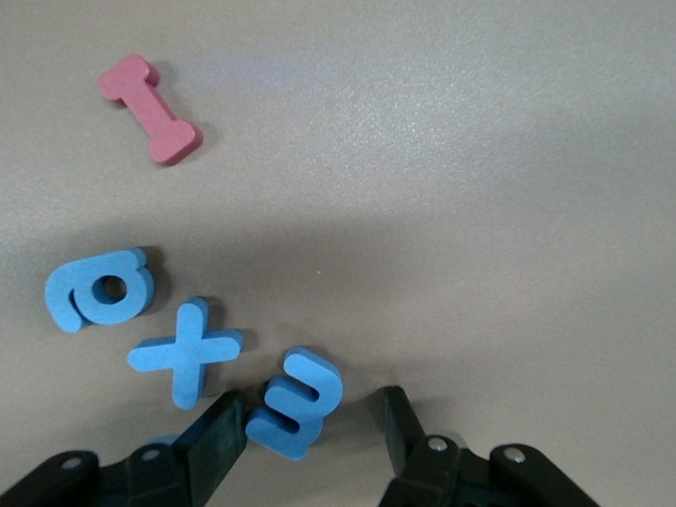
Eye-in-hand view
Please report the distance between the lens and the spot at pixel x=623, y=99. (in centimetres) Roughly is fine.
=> Approximately 14 centimetres
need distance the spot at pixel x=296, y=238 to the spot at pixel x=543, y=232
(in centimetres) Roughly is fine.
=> Approximately 9 centimetres
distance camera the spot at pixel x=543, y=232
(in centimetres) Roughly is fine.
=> Approximately 15 centimetres
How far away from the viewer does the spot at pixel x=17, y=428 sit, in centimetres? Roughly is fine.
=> Approximately 15 centimetres
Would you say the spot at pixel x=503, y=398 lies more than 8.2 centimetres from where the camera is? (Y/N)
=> Y
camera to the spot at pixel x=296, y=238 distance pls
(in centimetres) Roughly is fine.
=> Approximately 14 centimetres
